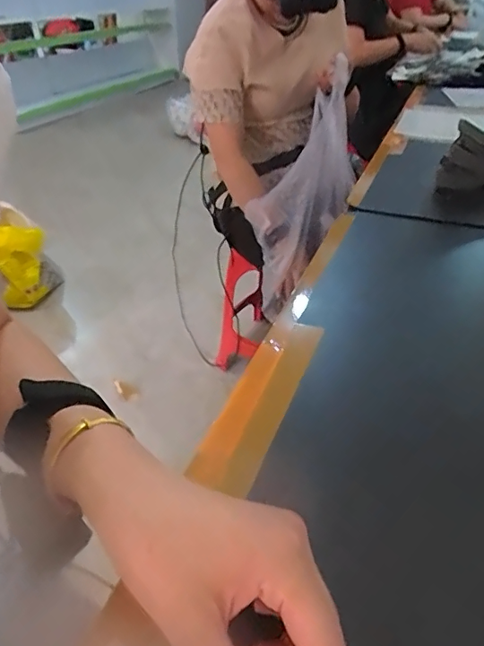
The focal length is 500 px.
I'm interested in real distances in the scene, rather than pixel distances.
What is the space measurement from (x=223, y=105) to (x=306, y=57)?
0.22 meters

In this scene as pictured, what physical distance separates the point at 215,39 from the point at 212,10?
85 millimetres

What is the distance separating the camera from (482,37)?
7.529ft

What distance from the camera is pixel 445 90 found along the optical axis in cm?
141.2

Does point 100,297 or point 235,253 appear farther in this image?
point 100,297

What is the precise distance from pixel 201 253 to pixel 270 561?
5.612 ft

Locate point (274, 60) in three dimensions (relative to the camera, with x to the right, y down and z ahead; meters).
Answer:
(0.073, -0.585, 1.124)

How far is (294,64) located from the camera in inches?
44.00

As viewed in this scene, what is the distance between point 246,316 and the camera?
1789 millimetres

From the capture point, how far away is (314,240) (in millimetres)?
1074

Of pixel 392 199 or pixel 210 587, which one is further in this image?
pixel 392 199

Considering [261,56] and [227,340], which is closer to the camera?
[261,56]

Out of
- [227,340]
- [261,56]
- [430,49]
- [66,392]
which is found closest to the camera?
[66,392]

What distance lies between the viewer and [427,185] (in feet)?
2.76

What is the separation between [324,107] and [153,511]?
97.2 cm

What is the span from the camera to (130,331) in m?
2.00

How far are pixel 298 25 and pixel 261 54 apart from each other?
0.10 m

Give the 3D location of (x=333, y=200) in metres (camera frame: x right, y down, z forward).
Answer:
(0.184, -0.245, 1.011)

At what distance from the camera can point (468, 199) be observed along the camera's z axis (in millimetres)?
762

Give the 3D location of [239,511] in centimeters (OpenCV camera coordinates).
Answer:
(-0.1, 8.4, 22.4)

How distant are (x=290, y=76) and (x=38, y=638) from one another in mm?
1127

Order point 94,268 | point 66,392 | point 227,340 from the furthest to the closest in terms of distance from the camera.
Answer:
point 94,268
point 227,340
point 66,392

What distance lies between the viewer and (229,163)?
109.9 cm
